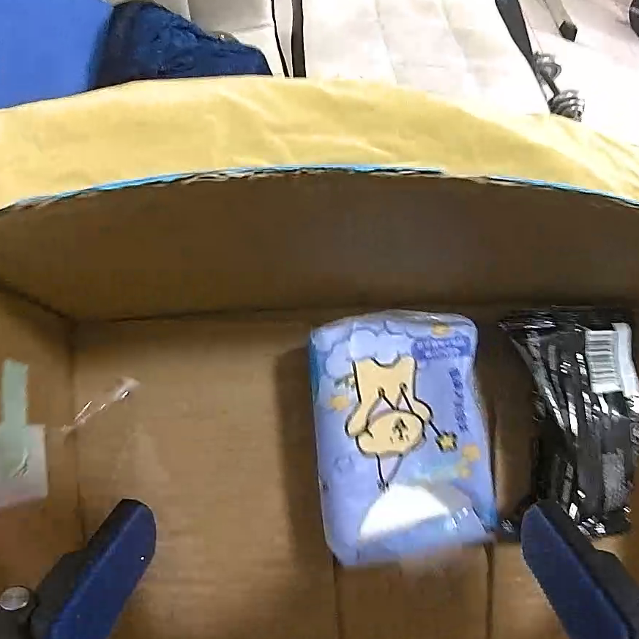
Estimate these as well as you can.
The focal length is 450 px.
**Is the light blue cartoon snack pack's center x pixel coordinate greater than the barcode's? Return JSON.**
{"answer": "no"}

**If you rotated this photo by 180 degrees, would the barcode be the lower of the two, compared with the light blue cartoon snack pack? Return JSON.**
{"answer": "yes"}

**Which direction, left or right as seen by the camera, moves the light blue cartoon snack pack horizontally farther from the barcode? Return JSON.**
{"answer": "left"}

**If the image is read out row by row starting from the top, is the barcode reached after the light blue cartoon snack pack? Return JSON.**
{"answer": "no"}

